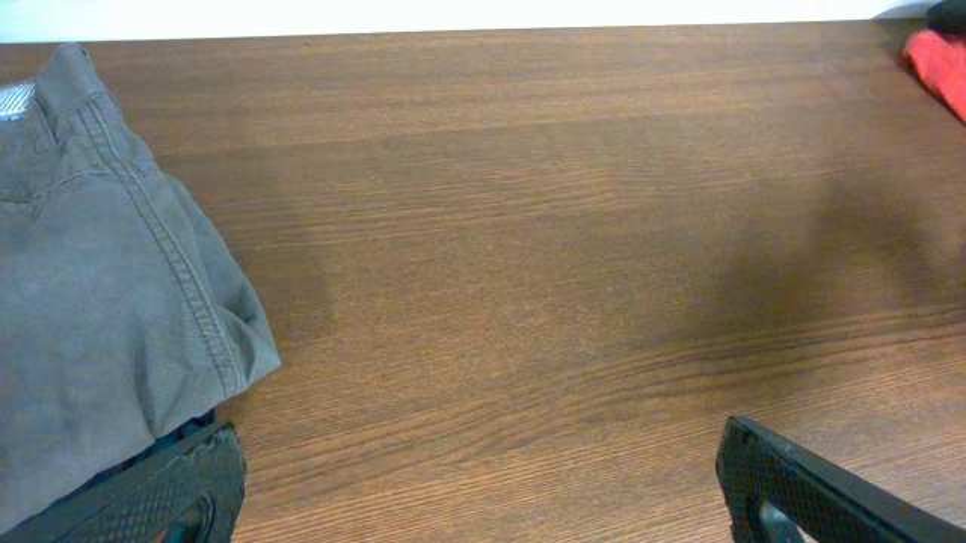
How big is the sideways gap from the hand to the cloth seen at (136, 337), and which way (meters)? Something like 0.160 m left.
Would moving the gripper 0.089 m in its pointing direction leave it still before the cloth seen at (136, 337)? yes
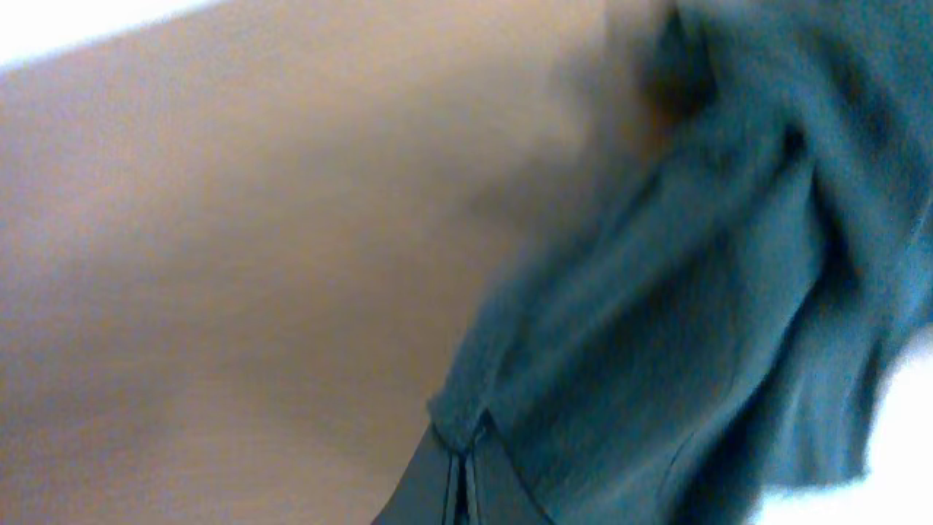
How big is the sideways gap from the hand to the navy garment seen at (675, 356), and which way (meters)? Something like 0.102 m right.
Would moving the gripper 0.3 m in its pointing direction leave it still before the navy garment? no
